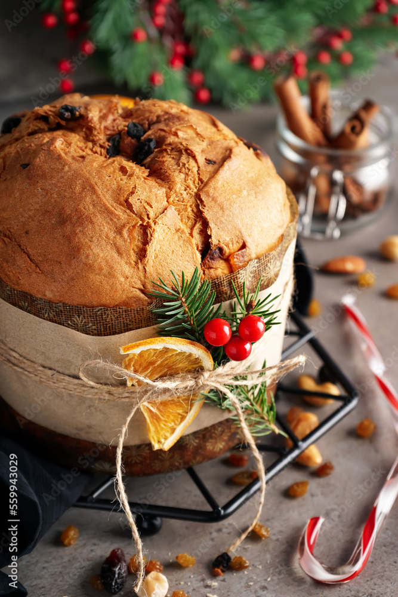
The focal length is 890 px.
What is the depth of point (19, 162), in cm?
45.3
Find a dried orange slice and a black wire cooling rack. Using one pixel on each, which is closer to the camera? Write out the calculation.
Dried orange slice: pixel (162, 366), depth ≈ 44.3 cm
Black wire cooling rack: pixel (281, 454), depth ≈ 52.8 cm
Comparison: 44.3 < 52.8
Closer: dried orange slice
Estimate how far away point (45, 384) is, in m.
0.449
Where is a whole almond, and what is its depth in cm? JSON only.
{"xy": [345, 265], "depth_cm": 65.8}
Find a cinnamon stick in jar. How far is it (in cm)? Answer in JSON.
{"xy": [298, 112], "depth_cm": 69.0}
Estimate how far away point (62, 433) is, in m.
0.478
